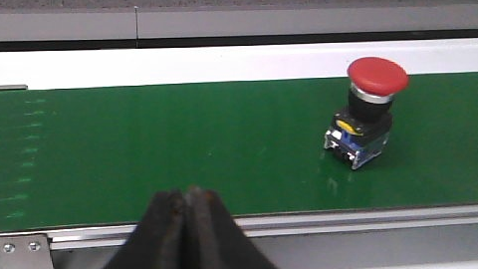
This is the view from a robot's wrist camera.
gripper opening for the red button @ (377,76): 3.7cm
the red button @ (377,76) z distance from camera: 32.9cm
